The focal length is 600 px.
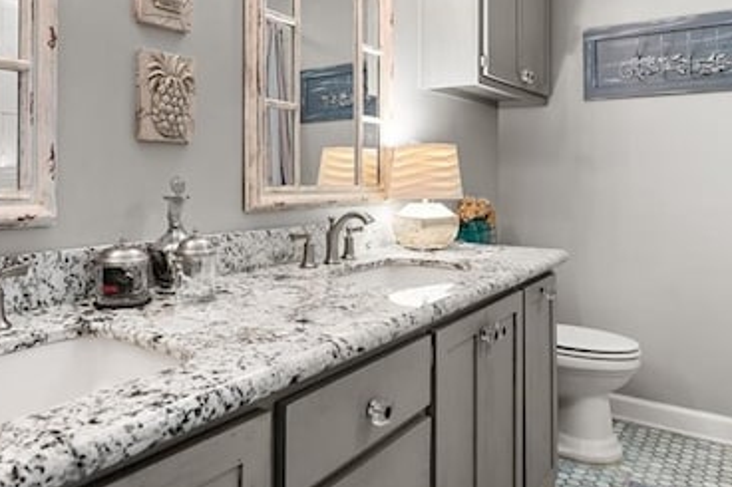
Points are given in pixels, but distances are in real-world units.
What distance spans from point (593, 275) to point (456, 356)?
74.3 inches

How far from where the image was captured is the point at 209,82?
4.77ft

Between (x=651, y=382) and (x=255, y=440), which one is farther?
(x=651, y=382)

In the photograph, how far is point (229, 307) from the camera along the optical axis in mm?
1151

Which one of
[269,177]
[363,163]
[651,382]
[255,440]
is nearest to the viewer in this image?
[255,440]

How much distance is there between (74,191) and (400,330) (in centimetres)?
71

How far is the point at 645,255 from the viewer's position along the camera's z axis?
2911 millimetres

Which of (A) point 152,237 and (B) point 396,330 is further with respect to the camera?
(A) point 152,237

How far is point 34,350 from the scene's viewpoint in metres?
0.94

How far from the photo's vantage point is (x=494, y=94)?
279cm

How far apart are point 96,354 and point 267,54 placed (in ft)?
3.22

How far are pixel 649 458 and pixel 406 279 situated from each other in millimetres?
1445

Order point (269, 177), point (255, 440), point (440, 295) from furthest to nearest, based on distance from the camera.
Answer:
point (269, 177) → point (440, 295) → point (255, 440)

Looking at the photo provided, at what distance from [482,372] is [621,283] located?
68.2 inches

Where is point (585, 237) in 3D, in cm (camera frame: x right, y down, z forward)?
(107, -4, 305)

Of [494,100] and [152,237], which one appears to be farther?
[494,100]

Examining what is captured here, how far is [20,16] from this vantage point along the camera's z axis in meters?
1.06

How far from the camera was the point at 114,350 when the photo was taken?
39.0 inches

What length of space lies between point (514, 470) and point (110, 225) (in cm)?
128

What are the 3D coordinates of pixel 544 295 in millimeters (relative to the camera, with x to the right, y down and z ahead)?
(553, 153, 1955)

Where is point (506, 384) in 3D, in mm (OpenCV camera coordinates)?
(368, 369, 1683)

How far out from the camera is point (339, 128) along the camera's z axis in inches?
78.1

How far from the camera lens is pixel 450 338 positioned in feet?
4.41
